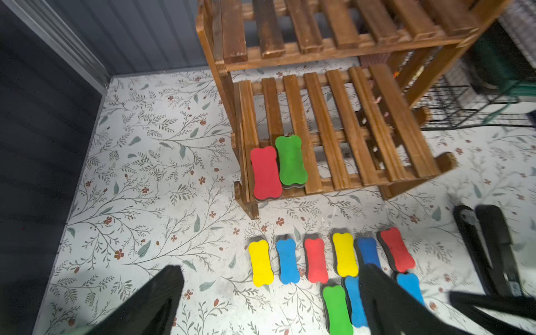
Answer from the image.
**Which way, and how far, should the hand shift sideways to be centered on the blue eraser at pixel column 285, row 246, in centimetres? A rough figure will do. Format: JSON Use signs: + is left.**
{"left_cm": -3}

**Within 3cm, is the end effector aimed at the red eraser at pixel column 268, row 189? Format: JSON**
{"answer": false}

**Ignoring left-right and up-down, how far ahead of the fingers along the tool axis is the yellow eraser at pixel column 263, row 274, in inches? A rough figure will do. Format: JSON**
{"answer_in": 6}

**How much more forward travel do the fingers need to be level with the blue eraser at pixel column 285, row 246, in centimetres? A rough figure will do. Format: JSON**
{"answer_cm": 19}

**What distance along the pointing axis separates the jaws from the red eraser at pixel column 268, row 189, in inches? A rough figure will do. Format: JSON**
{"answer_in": 6}

